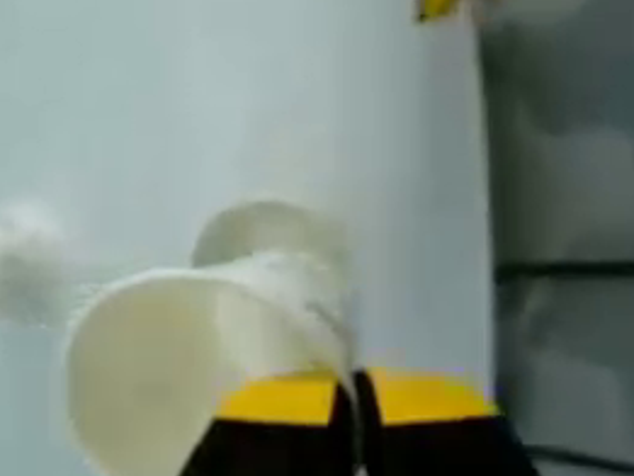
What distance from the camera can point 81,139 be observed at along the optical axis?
33.1cm

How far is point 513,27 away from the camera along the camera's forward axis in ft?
1.04

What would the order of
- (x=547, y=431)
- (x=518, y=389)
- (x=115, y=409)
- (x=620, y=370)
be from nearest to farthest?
1. (x=115, y=409)
2. (x=620, y=370)
3. (x=547, y=431)
4. (x=518, y=389)

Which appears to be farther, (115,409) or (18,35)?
(18,35)

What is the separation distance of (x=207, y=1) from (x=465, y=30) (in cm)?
17.4

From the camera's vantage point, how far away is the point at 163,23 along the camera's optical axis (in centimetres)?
32.0

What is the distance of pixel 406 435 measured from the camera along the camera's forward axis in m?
0.09

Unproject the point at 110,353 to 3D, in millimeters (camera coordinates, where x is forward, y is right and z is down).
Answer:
(112, -47, 28)

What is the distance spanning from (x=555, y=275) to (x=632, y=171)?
0.09 meters

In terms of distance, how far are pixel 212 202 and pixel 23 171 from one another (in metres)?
0.15

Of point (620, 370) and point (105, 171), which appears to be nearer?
point (620, 370)

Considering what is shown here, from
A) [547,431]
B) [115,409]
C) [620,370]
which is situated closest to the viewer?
[115,409]

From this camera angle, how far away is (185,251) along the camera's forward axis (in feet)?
1.09

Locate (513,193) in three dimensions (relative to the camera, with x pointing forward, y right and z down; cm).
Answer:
(34.2, 13.7, -2.8)

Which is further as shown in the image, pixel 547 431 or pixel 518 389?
pixel 518 389

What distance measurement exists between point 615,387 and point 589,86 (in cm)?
18.2

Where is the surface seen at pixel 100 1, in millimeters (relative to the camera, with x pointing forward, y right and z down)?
(321, -159, -163)

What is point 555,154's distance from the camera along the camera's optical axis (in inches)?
11.93

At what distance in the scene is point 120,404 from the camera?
0.372 ft

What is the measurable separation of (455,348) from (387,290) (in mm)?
61

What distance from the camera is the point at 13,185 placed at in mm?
339

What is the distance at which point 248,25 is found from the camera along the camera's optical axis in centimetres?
31.6

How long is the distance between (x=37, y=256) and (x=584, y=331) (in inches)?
13.97
